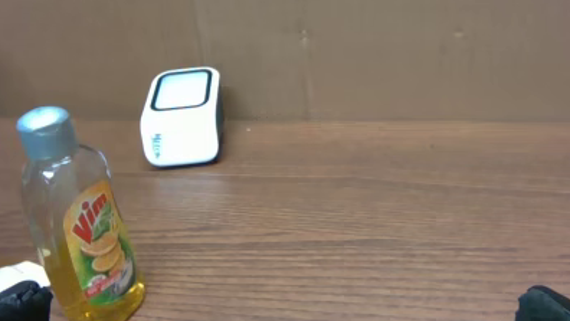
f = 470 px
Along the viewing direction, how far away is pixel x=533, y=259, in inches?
About 14.3 in
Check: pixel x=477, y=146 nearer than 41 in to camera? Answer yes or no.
Yes
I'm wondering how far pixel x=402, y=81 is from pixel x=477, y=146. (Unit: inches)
About 5.0 in
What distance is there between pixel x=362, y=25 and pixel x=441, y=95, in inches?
About 5.3 in
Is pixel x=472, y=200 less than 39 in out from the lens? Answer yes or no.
Yes
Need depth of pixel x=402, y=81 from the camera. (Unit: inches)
About 23.4 in
